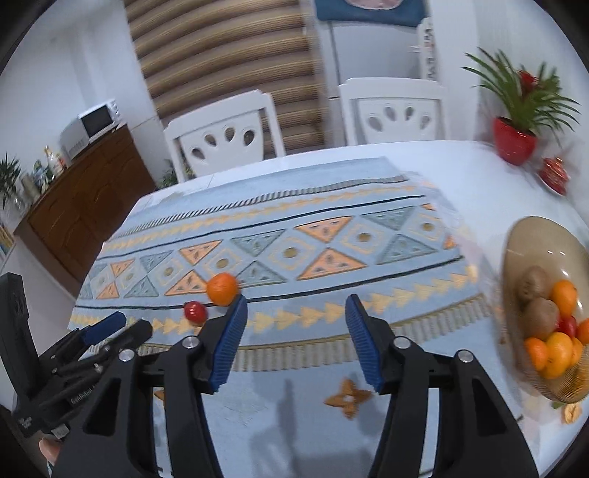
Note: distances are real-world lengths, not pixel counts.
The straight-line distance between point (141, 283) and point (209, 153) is 19 in.
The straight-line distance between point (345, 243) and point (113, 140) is 69 in.
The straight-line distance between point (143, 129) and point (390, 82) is 74 in.
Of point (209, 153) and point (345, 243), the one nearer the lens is point (345, 243).
